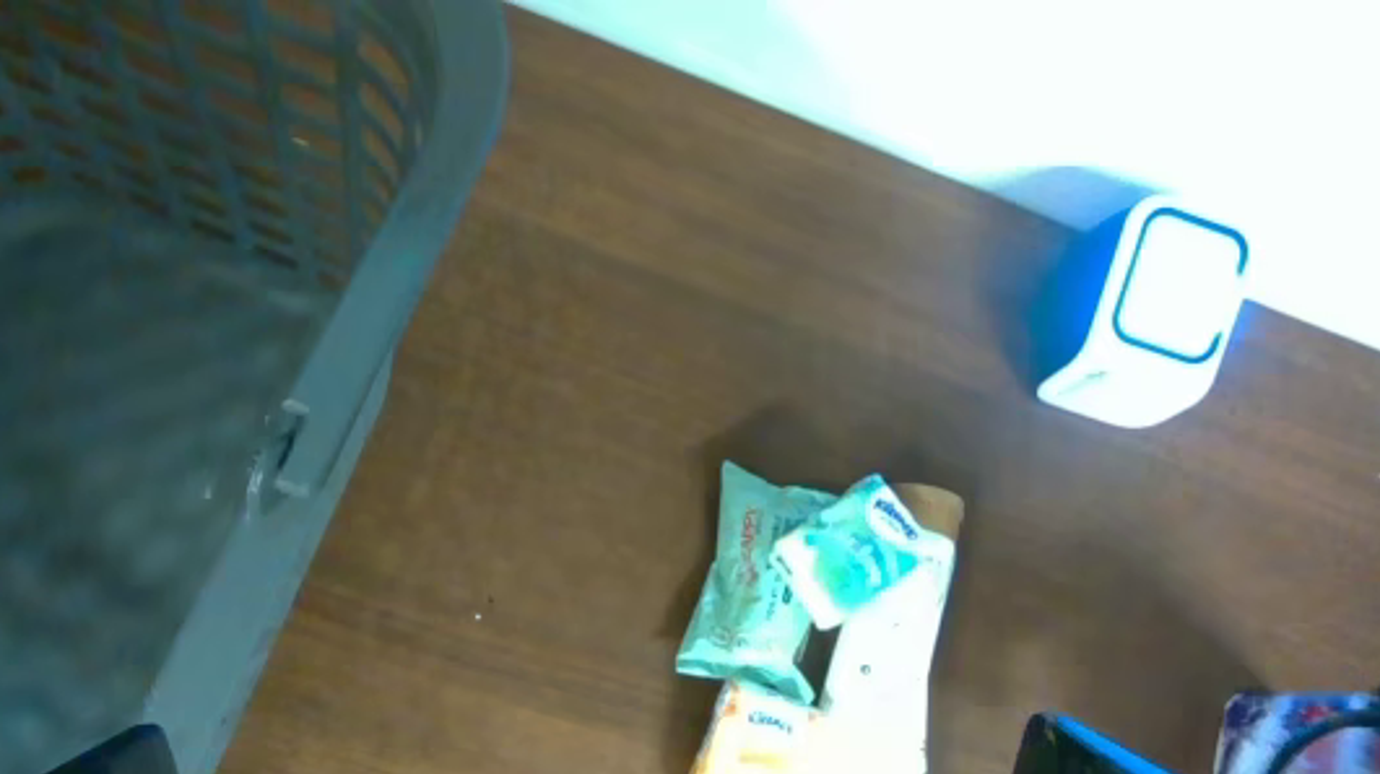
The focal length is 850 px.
* **the packet at 845,557 grip opening:** 5.1 centimeters.
